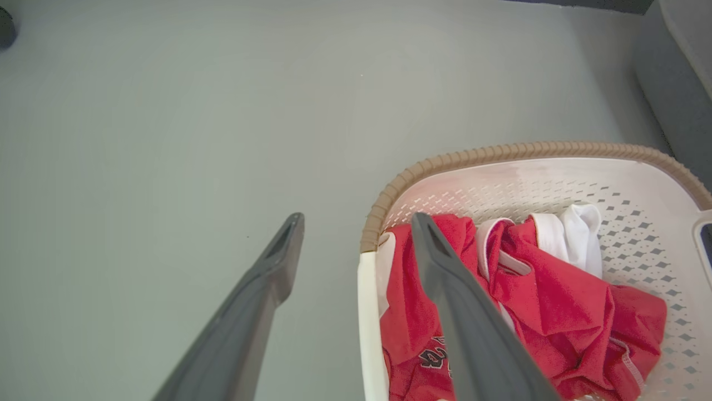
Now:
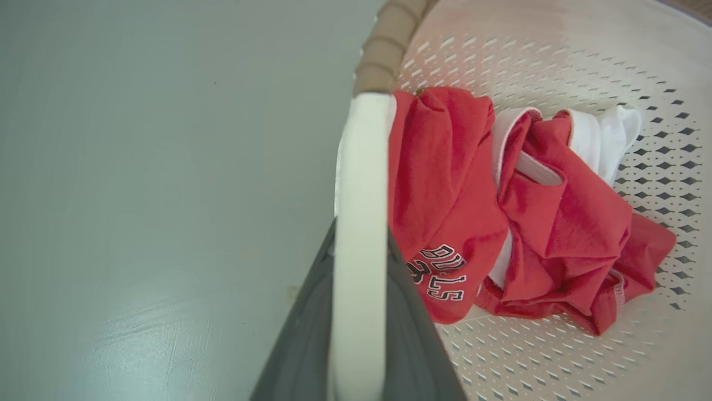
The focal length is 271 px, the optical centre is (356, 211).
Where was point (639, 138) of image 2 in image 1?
[605, 223]
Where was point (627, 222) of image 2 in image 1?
[604, 294]
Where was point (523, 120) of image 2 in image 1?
[497, 228]
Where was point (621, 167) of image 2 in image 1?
[602, 247]
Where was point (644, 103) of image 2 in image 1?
[593, 198]
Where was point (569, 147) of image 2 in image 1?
[537, 242]
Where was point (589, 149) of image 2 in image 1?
[555, 241]
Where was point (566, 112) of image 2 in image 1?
[531, 216]
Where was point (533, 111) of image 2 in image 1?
[504, 220]
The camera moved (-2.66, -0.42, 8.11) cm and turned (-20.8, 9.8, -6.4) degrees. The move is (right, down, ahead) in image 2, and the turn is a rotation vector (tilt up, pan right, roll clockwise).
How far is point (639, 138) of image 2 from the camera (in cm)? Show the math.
Same point in image 1: (605, 223)
Lens distortion: too large to triangulate
Depth by eye ≈ 20.1 cm
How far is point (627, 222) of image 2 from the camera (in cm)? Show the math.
Same point in image 1: (604, 294)
Lens distortion: too large to triangulate
Depth by eye ≈ 17.6 cm
